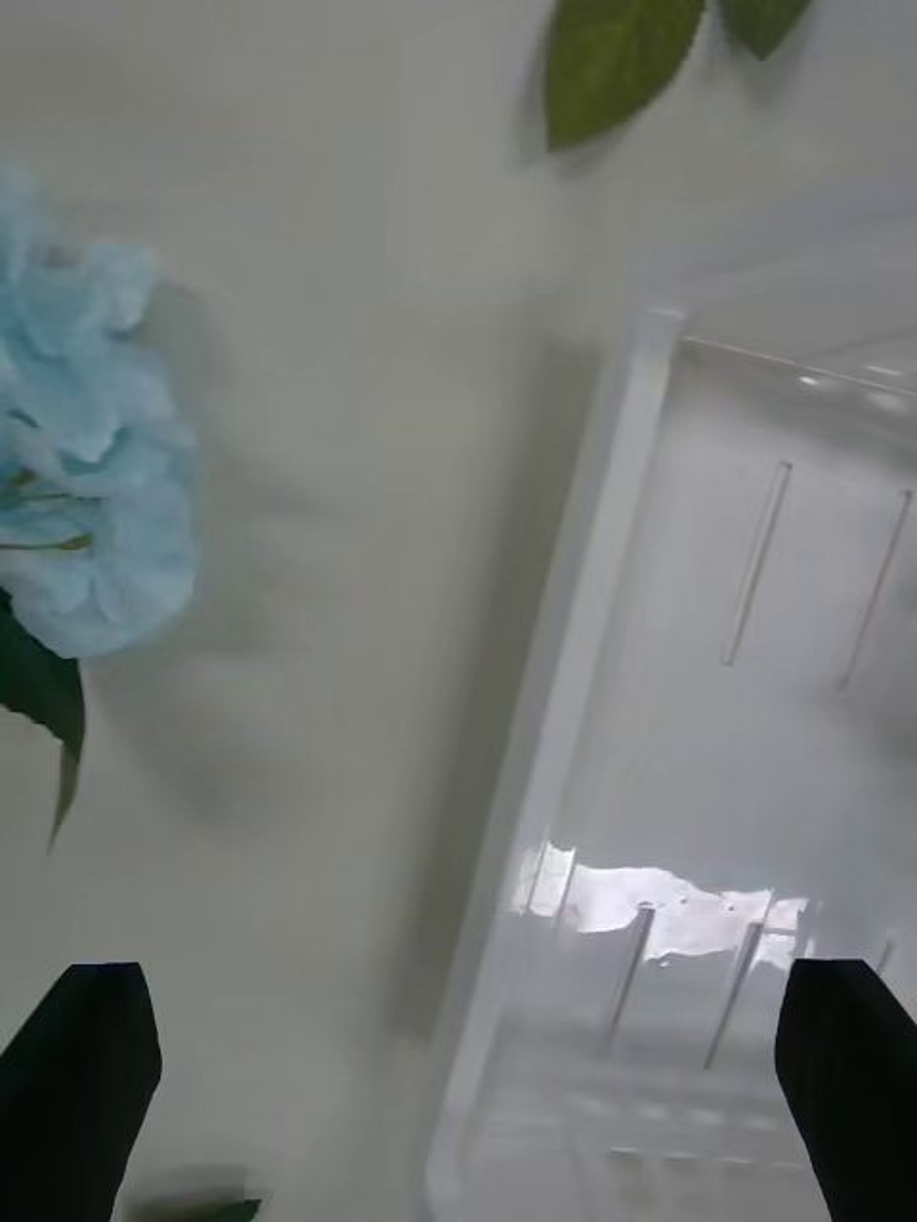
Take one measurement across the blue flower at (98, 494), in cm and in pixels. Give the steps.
Actual span ≈ 12.6 cm
Edges: (98, 245), (98, 653)
Span in pixels = 653 − 245 = 408 px
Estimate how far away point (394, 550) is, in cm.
25.8
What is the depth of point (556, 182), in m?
0.233
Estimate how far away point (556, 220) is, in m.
0.236
